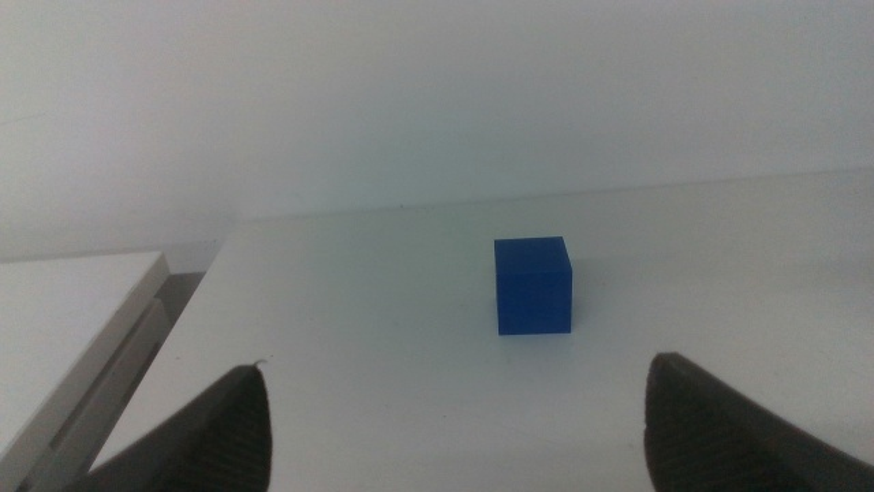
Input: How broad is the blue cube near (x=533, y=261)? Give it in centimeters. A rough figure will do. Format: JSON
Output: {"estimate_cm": 5}
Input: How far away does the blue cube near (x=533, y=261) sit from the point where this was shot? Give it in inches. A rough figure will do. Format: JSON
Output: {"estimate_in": 16}
